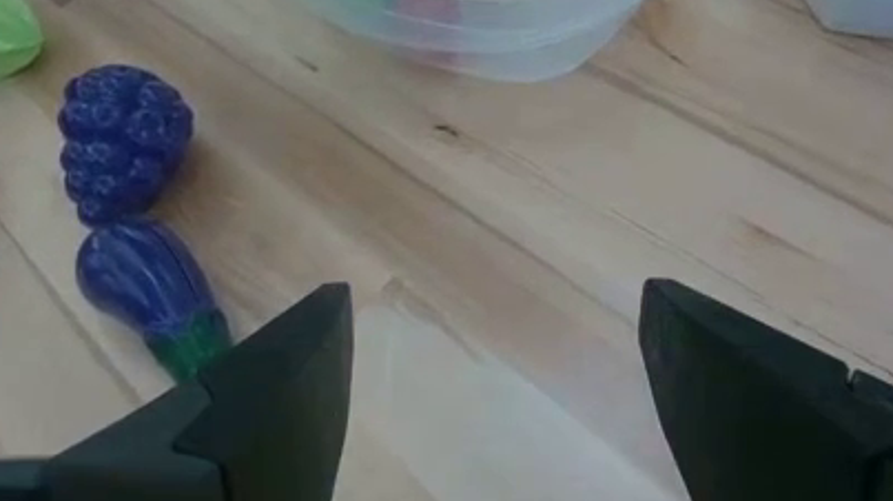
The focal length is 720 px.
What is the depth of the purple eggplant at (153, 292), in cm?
22.7
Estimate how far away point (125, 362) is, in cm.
25.4
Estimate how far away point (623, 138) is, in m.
0.267
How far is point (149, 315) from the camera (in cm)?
23.2
